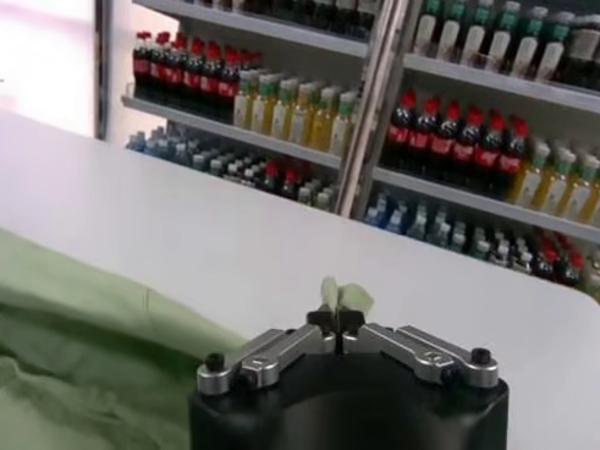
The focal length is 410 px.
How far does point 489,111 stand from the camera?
1.387 m

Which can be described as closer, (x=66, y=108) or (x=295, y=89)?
(x=295, y=89)

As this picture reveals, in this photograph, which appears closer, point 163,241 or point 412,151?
point 163,241

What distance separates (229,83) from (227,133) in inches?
6.66

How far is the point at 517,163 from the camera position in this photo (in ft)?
3.890

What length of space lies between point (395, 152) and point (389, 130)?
0.250 ft

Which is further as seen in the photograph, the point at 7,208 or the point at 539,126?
the point at 539,126

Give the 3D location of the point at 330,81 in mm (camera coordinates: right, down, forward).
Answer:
(123, -567, 1603)

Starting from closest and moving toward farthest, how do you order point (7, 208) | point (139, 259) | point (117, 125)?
1. point (139, 259)
2. point (7, 208)
3. point (117, 125)

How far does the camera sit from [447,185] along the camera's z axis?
1268 millimetres

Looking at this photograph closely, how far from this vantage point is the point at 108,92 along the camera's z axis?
2.364 m

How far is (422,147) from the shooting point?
1272 millimetres

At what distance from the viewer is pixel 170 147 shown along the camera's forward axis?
1.572 metres

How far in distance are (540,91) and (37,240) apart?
1227 mm

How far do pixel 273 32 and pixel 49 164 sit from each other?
0.901m

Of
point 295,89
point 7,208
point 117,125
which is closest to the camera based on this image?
point 7,208

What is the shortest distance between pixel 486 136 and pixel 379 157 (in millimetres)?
334

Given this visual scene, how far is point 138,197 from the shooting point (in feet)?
1.923

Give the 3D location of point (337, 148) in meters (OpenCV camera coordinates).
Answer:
(0.128, -0.254, 1.351)

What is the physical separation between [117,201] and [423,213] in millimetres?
1067

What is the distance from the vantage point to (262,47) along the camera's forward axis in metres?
1.637

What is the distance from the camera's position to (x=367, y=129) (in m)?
1.203

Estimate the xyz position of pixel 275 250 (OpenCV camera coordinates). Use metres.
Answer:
(-0.030, 0.032, 0.520)
